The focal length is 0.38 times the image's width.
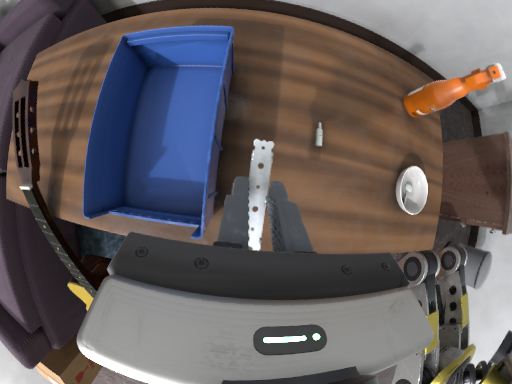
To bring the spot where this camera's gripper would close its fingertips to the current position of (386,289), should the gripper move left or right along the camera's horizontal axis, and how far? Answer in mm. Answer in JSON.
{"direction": "right", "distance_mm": 47}

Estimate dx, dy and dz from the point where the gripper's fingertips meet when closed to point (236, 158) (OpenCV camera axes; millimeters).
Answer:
(-28, -44, 110)

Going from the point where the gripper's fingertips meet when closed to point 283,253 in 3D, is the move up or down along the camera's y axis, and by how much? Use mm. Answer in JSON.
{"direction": "down", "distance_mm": 23}

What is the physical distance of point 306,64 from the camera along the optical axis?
10.42 inches

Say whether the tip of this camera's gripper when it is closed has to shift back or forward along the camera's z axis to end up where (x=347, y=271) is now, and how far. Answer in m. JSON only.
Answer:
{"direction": "back", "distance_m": 0.092}

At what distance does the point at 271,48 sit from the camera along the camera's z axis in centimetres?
25.8

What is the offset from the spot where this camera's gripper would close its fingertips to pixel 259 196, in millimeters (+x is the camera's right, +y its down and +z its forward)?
(1, 5, 4)

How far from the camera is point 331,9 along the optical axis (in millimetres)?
603

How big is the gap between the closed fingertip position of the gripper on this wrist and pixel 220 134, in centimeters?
12.1

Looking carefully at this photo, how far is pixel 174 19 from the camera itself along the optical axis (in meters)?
0.239

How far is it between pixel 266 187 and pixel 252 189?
1.1 centimetres

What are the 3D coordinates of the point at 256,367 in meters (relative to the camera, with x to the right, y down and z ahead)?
(0.000, 0.039, 0.031)

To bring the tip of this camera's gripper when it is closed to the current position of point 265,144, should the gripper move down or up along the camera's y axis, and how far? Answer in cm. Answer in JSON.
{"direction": "up", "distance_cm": 3.6}

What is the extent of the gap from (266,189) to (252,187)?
1.1 centimetres

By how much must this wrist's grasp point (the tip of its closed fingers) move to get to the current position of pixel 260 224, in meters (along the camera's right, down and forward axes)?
(0.002, 0.028, 0.006)

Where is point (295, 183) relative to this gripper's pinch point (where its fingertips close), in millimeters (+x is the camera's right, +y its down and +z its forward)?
(54, -10, 118)

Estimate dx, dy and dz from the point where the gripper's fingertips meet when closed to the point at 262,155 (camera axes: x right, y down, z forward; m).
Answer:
(0.004, -0.027, 0.001)

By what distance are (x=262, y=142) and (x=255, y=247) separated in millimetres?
87

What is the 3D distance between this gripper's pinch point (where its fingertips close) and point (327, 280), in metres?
0.103

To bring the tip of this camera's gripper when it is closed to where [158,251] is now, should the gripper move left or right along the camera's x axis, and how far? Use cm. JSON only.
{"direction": "left", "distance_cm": 3.3}
